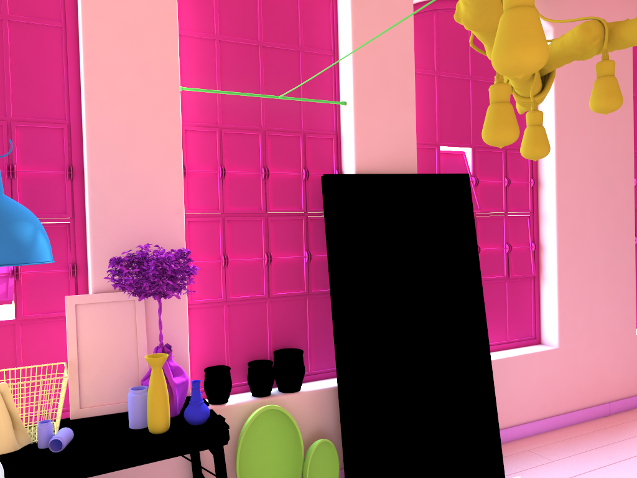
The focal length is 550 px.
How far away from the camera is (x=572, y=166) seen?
16.3 ft

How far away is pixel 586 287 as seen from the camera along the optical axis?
5.06 meters

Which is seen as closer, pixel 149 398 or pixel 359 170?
pixel 149 398

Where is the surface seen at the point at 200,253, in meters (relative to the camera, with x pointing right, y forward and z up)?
(-0.78, 3.66, -0.05)

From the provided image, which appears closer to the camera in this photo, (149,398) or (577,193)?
(149,398)

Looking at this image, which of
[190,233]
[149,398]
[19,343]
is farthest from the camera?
[190,233]

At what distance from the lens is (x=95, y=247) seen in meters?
3.17

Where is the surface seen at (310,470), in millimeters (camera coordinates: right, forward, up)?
(-55, 3641, -1483)

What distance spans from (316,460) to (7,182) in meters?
2.56

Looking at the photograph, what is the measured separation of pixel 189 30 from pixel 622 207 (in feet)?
13.9

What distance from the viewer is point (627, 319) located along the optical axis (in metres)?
5.33

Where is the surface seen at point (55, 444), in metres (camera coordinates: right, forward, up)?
(-1.26, 2.64, -0.95)

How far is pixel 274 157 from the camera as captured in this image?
3892mm

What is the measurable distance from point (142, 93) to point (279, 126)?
998mm

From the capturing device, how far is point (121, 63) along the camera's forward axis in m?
3.22

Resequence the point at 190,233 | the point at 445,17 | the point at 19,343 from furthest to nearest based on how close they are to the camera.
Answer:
the point at 445,17 → the point at 190,233 → the point at 19,343

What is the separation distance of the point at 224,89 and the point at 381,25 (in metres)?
1.26

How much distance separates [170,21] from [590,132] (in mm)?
3809

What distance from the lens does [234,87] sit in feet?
12.3

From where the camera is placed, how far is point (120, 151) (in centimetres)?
323

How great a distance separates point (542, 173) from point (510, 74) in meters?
4.31

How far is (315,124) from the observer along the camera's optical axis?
404 centimetres

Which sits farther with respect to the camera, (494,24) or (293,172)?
(293,172)
